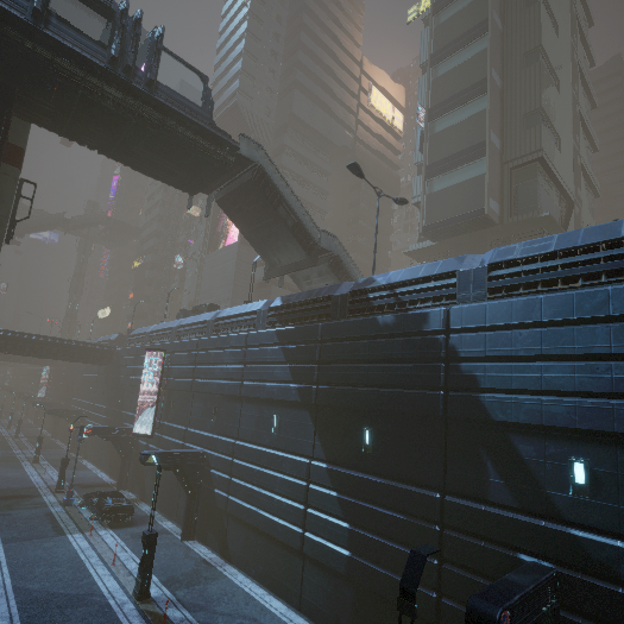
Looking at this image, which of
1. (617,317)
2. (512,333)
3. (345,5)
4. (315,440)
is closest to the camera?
(617,317)

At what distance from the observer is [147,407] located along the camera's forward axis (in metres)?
30.4

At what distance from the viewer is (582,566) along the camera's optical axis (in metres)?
8.62

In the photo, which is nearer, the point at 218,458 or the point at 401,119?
the point at 218,458

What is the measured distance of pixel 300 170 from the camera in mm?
52621

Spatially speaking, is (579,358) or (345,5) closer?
(579,358)

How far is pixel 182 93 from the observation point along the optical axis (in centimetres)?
7600

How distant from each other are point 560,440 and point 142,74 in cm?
2137

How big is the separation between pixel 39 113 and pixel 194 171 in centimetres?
707

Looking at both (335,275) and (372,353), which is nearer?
(372,353)

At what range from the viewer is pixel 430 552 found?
7.33 meters

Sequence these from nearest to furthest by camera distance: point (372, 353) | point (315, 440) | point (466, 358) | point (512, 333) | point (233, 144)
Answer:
point (512, 333) < point (466, 358) < point (372, 353) < point (315, 440) < point (233, 144)

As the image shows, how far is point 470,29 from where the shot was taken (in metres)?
36.5

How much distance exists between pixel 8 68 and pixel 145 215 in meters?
65.3

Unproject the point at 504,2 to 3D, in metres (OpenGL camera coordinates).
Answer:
(17.90, 28.62, -37.85)

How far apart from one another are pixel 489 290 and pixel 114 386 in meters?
37.0

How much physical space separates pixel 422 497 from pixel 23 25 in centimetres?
2183

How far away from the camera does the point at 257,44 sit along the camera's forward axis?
54.3 metres

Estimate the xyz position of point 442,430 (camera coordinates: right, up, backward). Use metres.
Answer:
(4.20, -3.86, -12.08)

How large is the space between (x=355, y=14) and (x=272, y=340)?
6580cm

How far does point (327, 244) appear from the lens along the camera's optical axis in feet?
82.0

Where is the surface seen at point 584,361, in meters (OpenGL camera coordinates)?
(6.92, -1.30, -9.72)

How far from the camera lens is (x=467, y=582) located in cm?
1026
